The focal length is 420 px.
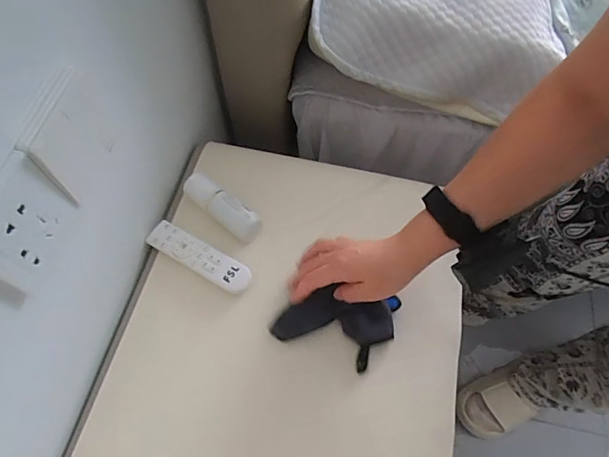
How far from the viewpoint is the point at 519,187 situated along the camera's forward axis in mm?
384

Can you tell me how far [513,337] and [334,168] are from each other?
100.9cm

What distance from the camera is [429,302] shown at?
0.51m

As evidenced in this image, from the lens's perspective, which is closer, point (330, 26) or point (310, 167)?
point (330, 26)

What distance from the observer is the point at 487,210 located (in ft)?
1.31

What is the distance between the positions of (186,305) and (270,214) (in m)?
0.18

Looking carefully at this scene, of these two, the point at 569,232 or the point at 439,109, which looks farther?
the point at 439,109

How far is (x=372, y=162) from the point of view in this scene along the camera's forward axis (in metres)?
0.72

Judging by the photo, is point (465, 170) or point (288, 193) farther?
point (288, 193)

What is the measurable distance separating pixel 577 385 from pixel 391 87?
674 millimetres

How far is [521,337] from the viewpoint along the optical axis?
131.8 centimetres

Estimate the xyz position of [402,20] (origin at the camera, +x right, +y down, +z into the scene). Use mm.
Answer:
(133, -282, 569)

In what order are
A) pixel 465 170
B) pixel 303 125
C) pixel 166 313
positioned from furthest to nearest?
pixel 303 125 → pixel 166 313 → pixel 465 170

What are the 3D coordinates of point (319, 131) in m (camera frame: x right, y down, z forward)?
(0.025, -0.162, 0.700)

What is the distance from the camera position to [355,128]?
26.54 inches

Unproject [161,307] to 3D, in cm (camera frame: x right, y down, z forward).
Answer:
(-17.8, 9.8, 52.2)

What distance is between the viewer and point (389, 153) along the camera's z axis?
699 mm

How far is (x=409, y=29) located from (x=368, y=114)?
0.13 m

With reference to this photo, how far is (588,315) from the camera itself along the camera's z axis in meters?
1.23

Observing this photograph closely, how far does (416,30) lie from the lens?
1.883 ft

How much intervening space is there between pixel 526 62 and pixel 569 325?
0.98 metres

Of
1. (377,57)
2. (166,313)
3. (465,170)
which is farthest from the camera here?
(377,57)
